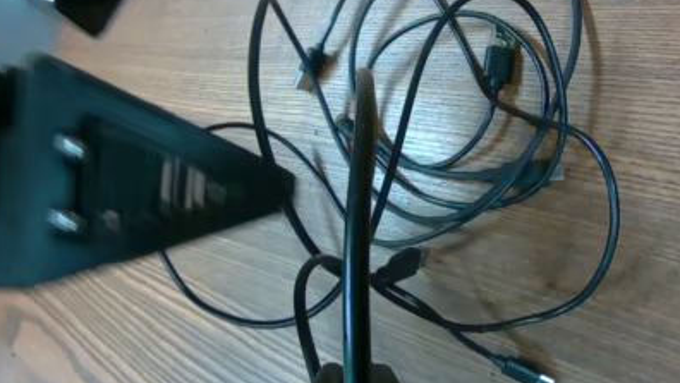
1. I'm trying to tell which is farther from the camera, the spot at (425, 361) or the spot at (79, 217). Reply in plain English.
the spot at (425, 361)
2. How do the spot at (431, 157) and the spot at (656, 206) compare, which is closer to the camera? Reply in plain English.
I'd say the spot at (656, 206).
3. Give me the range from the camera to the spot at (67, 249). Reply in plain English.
Roughly 16.0 centimeters.
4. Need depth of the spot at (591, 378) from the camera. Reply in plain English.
Around 24.0 centimeters.
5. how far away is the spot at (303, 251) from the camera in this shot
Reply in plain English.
35.4 centimeters from the camera.
